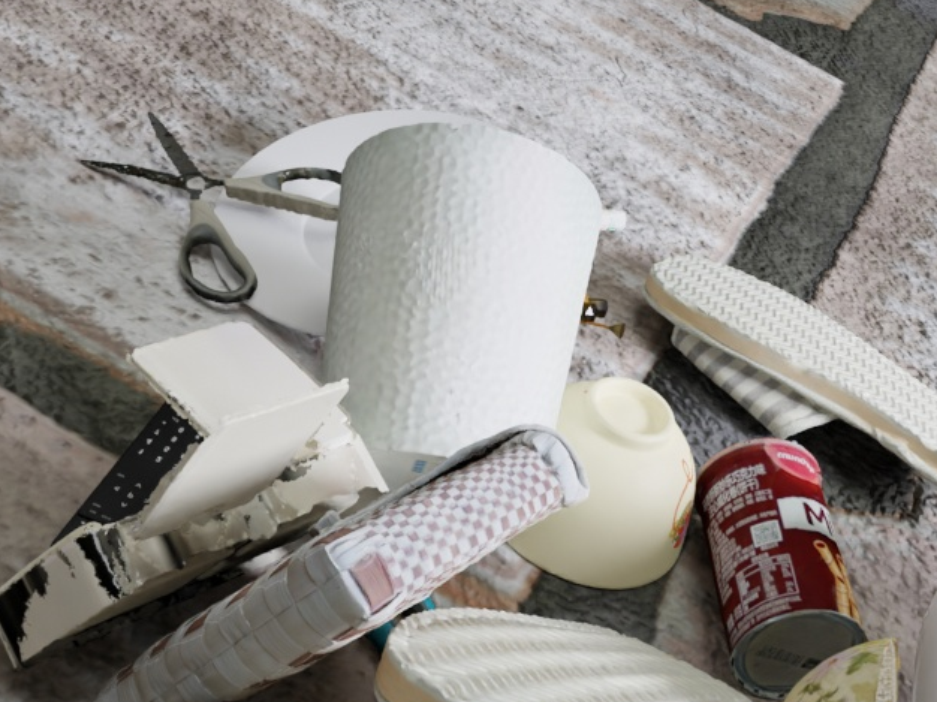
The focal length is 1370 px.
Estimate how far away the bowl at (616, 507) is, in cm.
71.9
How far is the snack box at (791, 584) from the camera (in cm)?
71.0
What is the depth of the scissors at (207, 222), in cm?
78.6
